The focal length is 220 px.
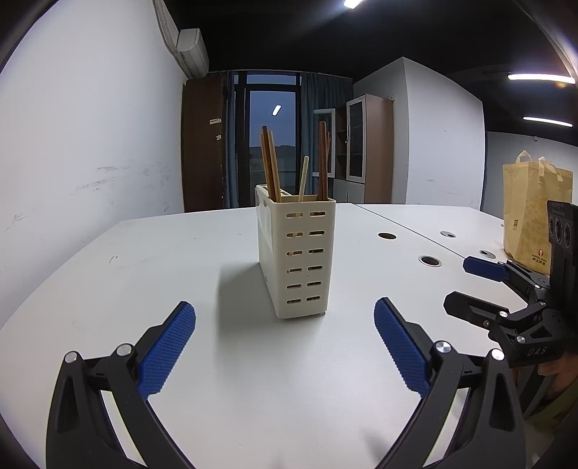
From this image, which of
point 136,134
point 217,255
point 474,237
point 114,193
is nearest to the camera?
point 217,255

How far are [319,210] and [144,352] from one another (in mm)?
221

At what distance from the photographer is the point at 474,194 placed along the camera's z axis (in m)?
2.258

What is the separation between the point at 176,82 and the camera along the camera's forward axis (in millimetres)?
1566

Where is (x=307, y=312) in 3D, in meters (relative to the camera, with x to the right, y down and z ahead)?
(0.029, 0.098, 0.297)

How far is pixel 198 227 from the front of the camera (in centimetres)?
73.3

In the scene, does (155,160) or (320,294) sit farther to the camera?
(155,160)

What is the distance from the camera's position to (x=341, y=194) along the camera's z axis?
9.288ft

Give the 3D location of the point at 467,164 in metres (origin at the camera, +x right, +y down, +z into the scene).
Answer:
(2.418, -1.042, 2.091)

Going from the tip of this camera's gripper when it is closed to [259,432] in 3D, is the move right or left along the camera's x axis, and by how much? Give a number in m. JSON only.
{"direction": "left", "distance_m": 0.024}

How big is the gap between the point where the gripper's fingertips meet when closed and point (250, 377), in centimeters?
13.9

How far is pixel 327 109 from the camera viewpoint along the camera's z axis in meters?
2.752

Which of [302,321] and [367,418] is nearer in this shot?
[367,418]

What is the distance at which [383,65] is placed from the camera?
6.790ft

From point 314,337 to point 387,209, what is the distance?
912 mm

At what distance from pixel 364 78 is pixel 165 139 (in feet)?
9.379

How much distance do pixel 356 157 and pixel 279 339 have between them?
2.519 metres

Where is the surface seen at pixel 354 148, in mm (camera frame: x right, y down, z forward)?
(807, -1118, 2370)

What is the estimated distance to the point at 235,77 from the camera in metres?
2.695

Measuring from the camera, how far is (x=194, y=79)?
1.720m

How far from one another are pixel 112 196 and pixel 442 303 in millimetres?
1291

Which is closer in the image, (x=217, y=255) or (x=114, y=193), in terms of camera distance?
(x=217, y=255)

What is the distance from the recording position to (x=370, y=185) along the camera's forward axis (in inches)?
90.39

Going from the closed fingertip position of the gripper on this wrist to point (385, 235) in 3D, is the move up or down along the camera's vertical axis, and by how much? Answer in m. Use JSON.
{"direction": "up", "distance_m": 0.058}

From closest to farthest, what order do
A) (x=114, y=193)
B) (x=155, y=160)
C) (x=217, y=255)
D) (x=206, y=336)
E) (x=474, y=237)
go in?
(x=206, y=336) < (x=217, y=255) < (x=474, y=237) < (x=114, y=193) < (x=155, y=160)

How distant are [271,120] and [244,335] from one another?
339.3 centimetres

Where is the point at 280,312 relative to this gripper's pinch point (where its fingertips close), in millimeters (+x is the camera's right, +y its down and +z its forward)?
(-8, 59, 157)
